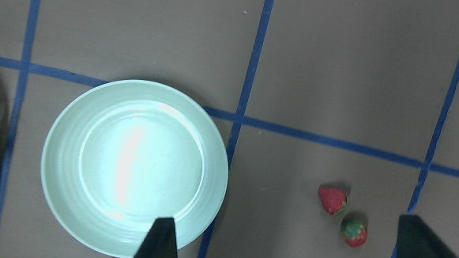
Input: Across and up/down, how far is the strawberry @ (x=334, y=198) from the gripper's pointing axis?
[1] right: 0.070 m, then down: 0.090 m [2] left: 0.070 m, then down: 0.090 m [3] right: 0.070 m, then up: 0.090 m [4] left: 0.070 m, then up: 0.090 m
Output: 1
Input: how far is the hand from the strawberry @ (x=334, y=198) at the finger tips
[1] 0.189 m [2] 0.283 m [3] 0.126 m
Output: 2
